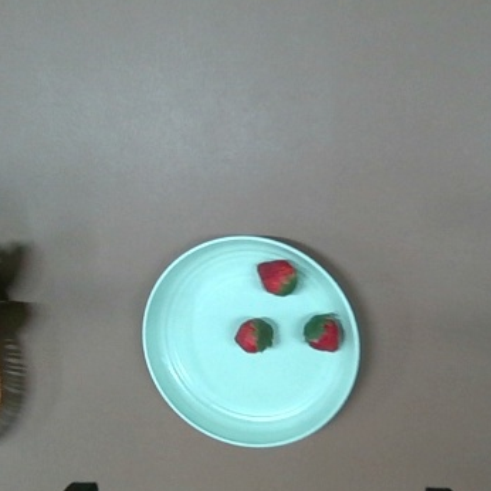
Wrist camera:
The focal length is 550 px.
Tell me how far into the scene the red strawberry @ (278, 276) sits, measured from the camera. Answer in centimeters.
~46.8 cm.
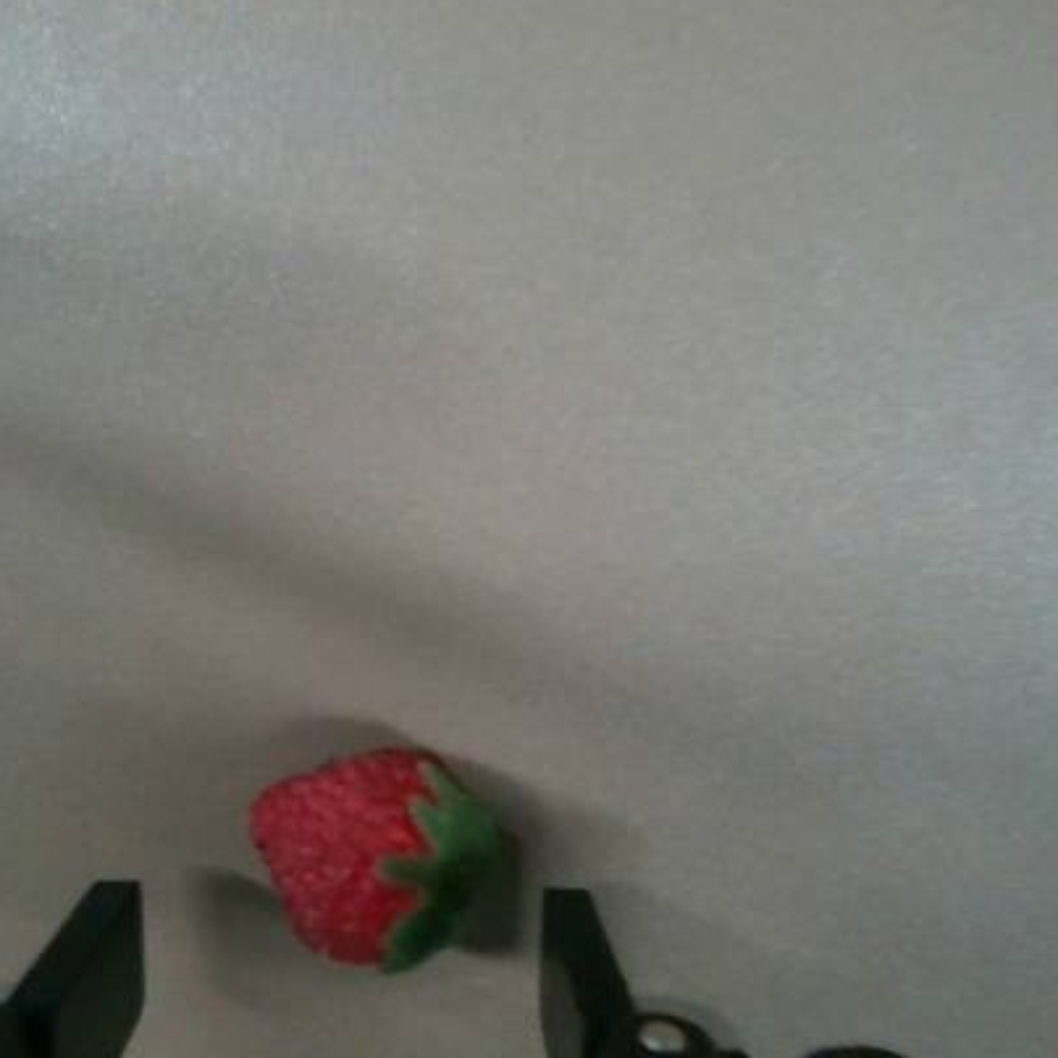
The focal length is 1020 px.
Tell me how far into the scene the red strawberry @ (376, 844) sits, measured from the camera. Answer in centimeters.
~13.9 cm.
